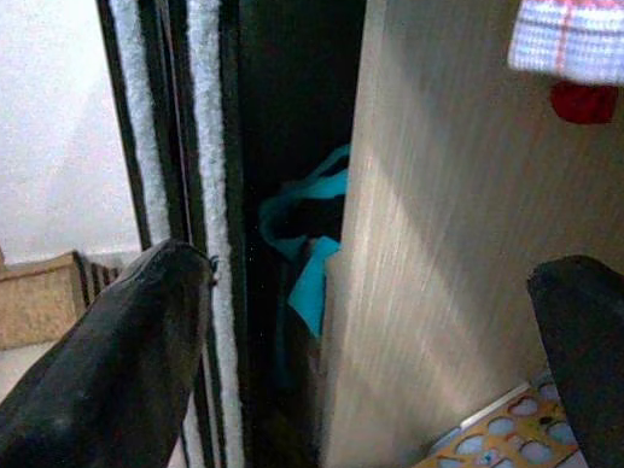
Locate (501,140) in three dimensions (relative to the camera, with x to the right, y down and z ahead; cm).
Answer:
(13.6, -6.7, 34.4)

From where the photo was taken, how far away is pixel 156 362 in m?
0.072

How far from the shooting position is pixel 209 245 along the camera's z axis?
0.239 meters

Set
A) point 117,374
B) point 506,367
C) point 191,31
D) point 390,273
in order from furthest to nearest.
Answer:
point 506,367
point 390,273
point 191,31
point 117,374

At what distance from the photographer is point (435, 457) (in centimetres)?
51.4

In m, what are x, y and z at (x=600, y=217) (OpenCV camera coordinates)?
(0.263, -0.015, 0.432)

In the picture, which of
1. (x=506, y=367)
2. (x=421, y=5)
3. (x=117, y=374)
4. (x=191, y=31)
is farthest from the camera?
(x=506, y=367)

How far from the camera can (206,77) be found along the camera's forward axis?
19.6cm

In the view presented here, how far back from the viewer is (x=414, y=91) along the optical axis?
0.999 feet

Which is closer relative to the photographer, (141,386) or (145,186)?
(141,386)

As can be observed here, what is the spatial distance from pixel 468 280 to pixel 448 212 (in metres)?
0.082

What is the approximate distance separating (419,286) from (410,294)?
0.40 inches

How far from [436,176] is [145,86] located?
20.0 cm

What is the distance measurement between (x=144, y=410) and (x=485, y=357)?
48.5 centimetres

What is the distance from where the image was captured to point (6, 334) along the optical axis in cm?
97.0

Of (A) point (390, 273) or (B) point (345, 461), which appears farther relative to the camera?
(B) point (345, 461)

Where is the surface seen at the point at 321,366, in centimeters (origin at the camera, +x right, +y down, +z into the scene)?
(1.0, 13.0, 47.6)

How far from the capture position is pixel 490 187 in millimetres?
367

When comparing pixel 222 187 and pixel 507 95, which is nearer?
pixel 222 187

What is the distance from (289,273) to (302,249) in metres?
0.039

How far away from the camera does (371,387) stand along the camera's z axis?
0.465m

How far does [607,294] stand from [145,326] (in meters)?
0.071

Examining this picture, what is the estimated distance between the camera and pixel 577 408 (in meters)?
0.083
